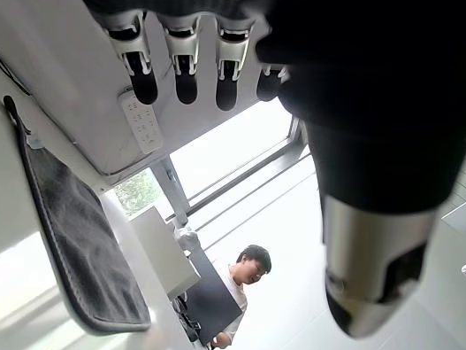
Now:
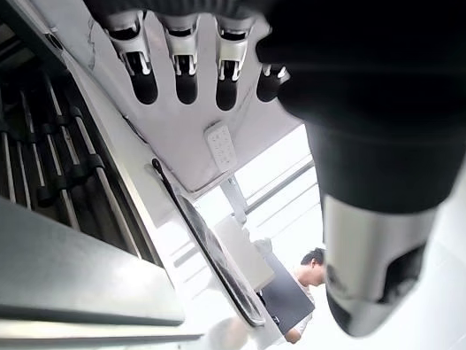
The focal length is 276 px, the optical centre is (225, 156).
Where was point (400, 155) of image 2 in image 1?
on the gripper
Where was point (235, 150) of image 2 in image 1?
[161, 127]
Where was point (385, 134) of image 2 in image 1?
on the gripper
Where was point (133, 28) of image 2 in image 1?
on the gripper
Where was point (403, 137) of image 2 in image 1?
on the gripper
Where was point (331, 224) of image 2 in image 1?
on the gripper
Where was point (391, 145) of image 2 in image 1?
on the gripper
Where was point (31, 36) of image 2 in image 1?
out of view
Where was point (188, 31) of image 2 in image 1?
on the gripper
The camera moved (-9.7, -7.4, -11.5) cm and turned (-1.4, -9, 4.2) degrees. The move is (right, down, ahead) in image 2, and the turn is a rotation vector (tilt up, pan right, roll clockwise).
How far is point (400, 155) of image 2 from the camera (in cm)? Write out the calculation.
Same point in image 1: it moves with the camera, so can't triangulate
Depth by eye ≈ 6.2 cm
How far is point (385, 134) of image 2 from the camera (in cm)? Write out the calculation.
Same point in image 1: it moves with the camera, so can't triangulate
Depth by eye ≈ 5.9 cm
